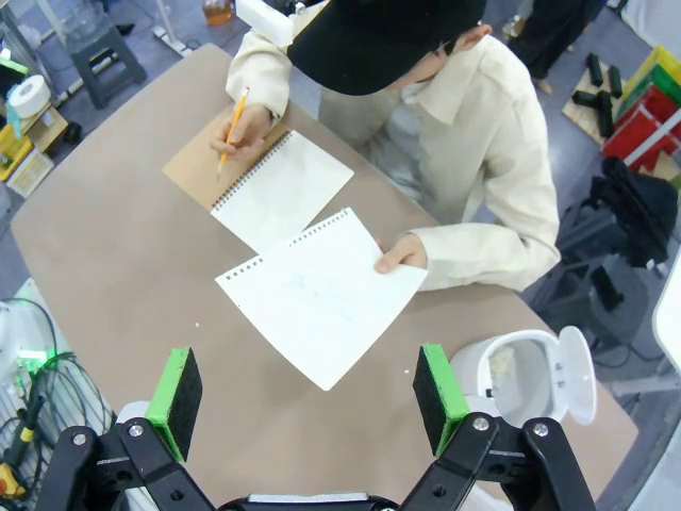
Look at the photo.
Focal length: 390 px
Query: Looking at this photo, what's the depth of point 222,250?
[A] 5.025 meters [B] 2.469 meters [C] 1.213 meters [D] 0.596 meters
Result: [D] 0.596 meters
Query: At what distance from the camera does point 255,151 appear?
[A] 0.601 meters [B] 0.171 meters [C] 1.128 meters [D] 0.320 meters
Result: [A] 0.601 meters
Query: closer one? point 532,42 / point 605,80
[A] point 532,42 [B] point 605,80
Result: [A] point 532,42
Query: Find the distance between point 272,385 and the camera.
[A] 0.338 meters [B] 0.542 meters [C] 0.210 meters [D] 0.870 meters
Result: [B] 0.542 meters
Query: If I'm looking through this camera, how far away is point 515,213?
[A] 0.564 meters [B] 0.257 meters
Result: [A] 0.564 meters
Query: distance camera point 588,69
[A] 3.291 meters [B] 1.902 meters
Result: [B] 1.902 meters
